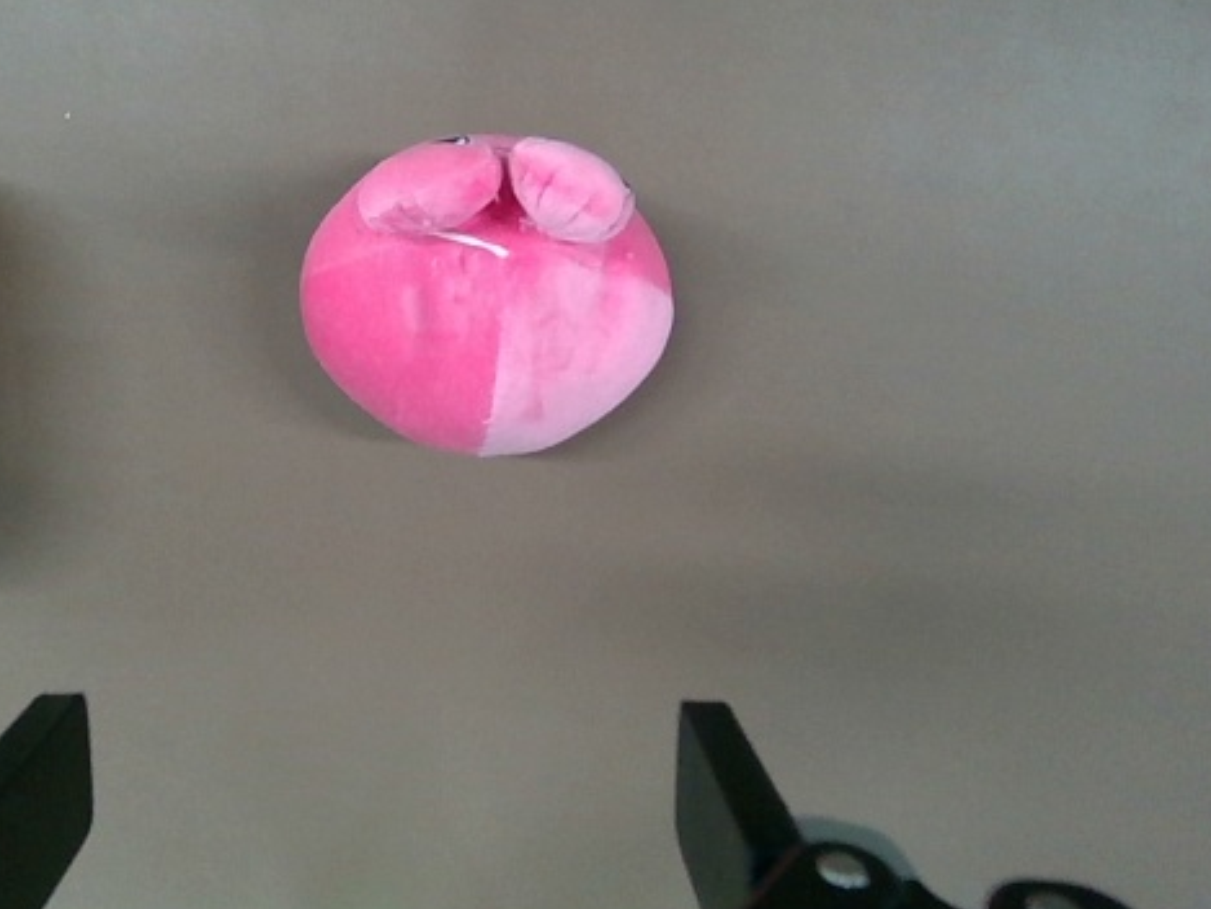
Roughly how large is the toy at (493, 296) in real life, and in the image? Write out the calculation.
Actual span ≈ 18.4 cm
Opposite edges: (300, 296), (672, 296)
Span in the image = 672 − 300 = 372 px
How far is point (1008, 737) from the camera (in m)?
0.62
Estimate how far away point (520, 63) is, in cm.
55.7
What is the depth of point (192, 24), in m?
0.56
